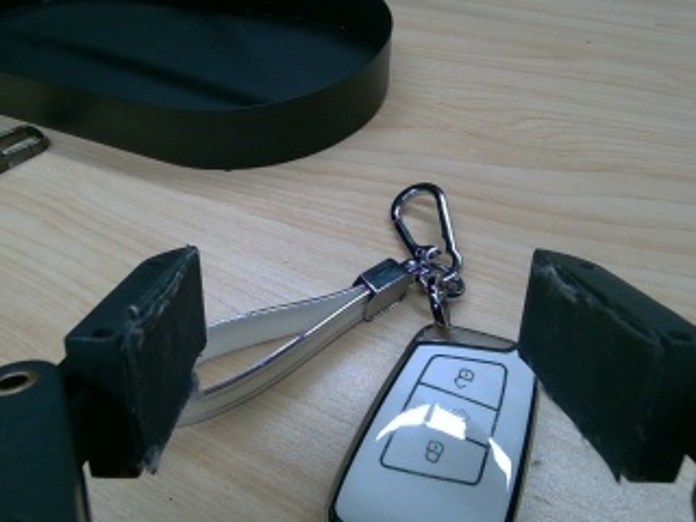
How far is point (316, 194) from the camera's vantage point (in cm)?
19.6

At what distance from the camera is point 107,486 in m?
0.122

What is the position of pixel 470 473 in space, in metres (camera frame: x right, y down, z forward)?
(0.028, 0.049, 0.110)

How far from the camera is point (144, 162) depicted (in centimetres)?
21.1

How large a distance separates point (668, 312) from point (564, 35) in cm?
27.0

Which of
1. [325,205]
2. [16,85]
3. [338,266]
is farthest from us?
[16,85]

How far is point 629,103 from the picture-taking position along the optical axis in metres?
0.240

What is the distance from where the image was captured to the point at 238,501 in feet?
0.396

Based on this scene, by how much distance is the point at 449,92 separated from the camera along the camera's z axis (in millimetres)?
247

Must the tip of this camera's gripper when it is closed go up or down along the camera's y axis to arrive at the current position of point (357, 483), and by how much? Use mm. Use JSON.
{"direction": "down", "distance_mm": 43}

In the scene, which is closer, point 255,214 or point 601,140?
point 255,214

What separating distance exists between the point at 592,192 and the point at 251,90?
0.169 meters

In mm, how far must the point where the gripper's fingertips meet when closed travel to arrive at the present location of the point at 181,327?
43

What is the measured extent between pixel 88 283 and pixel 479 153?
17.0cm

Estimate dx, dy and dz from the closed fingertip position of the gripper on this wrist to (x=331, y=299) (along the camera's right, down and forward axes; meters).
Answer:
(-0.008, 0.003, 0.035)

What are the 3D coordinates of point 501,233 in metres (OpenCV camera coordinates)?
(0.058, -0.010, 0.182)

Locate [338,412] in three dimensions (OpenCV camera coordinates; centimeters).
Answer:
(-0.3, 4.4, 13.6)

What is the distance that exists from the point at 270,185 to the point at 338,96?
0.156 ft

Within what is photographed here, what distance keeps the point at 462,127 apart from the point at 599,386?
0.171 metres

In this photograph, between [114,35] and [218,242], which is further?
[114,35]

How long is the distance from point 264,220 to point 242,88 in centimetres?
9.9

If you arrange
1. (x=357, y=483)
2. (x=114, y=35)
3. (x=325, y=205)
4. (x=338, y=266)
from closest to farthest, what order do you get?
(x=357, y=483) < (x=338, y=266) < (x=325, y=205) < (x=114, y=35)

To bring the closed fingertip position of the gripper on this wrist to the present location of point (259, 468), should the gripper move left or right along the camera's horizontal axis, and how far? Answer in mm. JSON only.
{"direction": "left", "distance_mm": 27}

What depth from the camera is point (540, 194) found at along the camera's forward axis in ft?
0.642

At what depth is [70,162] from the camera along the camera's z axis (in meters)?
0.212

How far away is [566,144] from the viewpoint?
218 millimetres

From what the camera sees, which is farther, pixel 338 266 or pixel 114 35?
pixel 114 35
